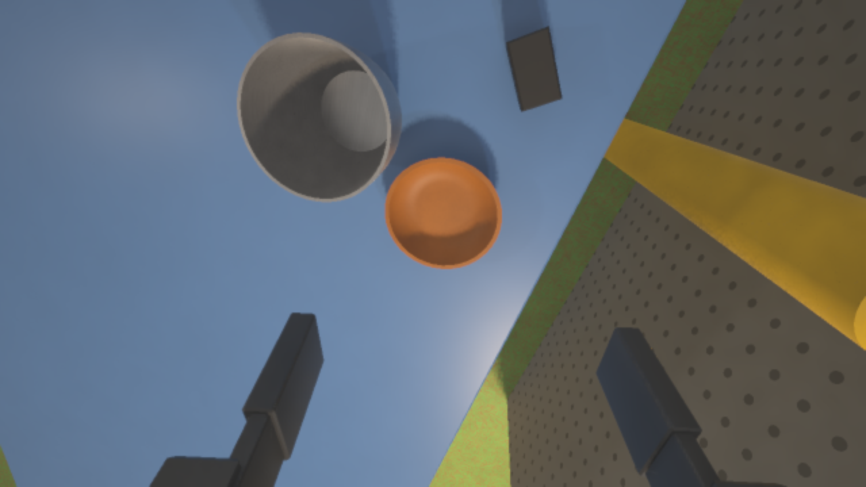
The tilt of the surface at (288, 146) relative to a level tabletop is 81 deg.
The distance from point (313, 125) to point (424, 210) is 9.5 cm.
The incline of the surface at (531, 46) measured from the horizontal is 0 deg.
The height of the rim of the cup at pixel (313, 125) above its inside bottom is 6.7 cm.
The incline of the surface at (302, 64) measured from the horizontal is 78 deg.
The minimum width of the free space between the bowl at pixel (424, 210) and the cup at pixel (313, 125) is 1.4 cm.
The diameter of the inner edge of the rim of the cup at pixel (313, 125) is 7.8 cm.
